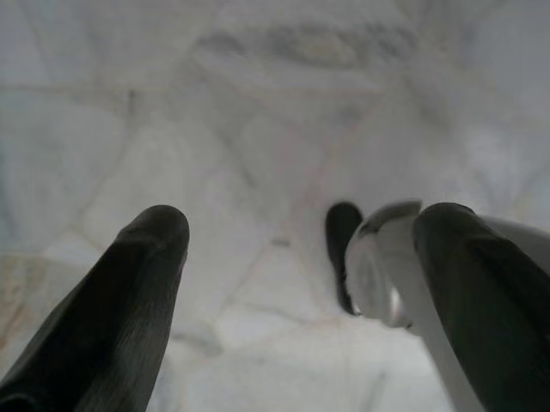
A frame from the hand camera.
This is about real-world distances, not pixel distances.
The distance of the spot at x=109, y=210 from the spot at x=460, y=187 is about 578 mm.
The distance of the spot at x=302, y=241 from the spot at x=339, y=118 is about 209 mm.
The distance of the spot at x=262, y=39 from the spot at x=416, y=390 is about 630 mm.
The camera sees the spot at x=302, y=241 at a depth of 576 mm.
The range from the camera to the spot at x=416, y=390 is 578 mm.
